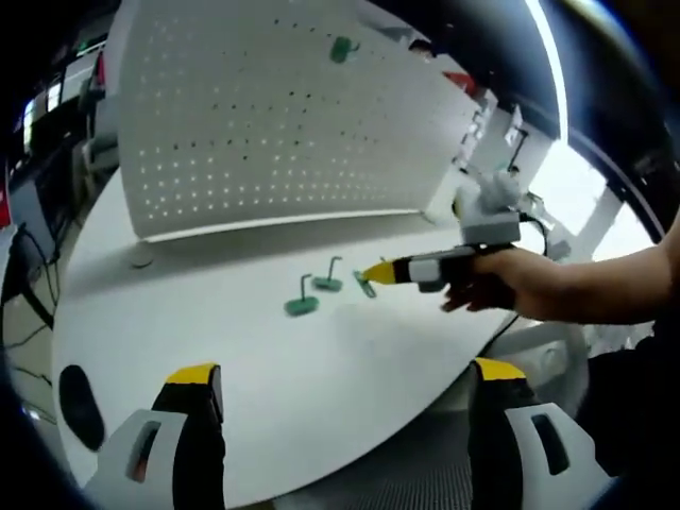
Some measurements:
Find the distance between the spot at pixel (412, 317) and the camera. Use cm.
33.2 cm.
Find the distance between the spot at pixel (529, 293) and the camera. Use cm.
16.1 cm.
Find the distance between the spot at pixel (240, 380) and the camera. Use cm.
19.6 cm.
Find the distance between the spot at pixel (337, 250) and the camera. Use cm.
39.8 cm.
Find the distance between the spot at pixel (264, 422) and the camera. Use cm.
17.2 cm.
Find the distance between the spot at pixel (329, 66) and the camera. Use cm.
23.3 cm.
